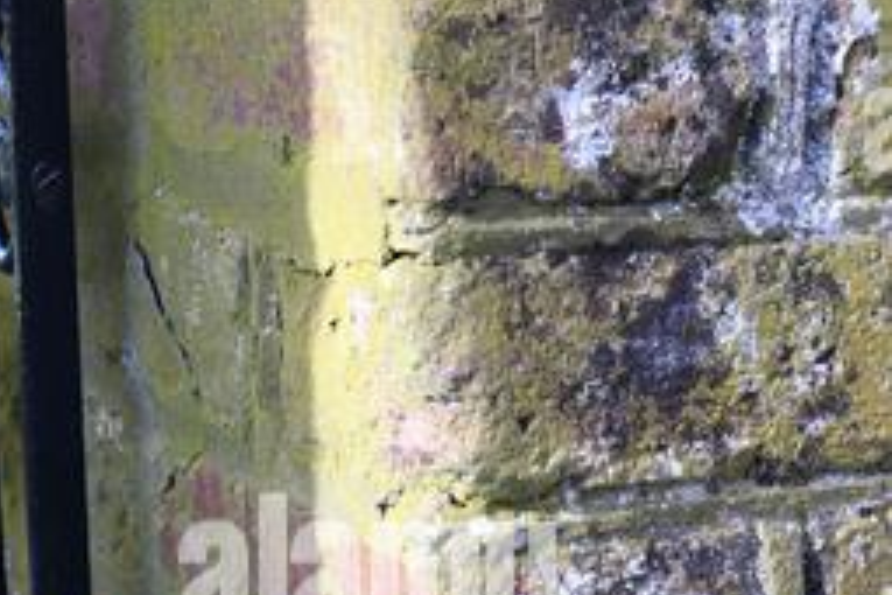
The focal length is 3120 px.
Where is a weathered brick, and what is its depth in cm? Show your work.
Position in the image: (582, 78)
Endpoints: (411, 99), (764, 57)
Size in pixels = sqrt((764 - 411)**2 + (99 - 57)**2) = 355 px
Actual size ~ 9.5 cm
Depth = focal length * actual size / size in pixels = 3120 * 9.5 / 355 = 83.5 cm
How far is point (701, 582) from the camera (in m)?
0.878
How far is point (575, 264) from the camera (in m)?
0.848
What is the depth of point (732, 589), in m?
0.883
